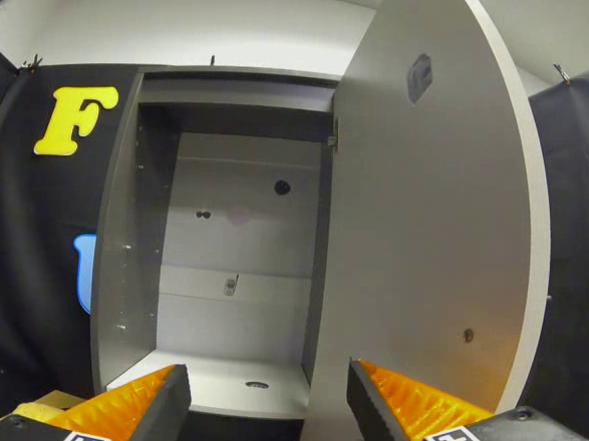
> Compared to the surface at (370, 414), how much farther from the lens is the surface at (261, 318)?
0.610 m
> The surface at (485, 164) — depth?
0.143 m
> how much deeper in the frame is the surface at (75, 368) than the surface at (402, 124)
0.390 m
> What's the distance to the surface at (112, 121) from the camera position?
0.809 m
> Distance from camera to the surface at (286, 304): does it exceed 1 m?
no
> Between the surface at (370, 414) and the surface at (261, 318), how far is it?
0.643 m
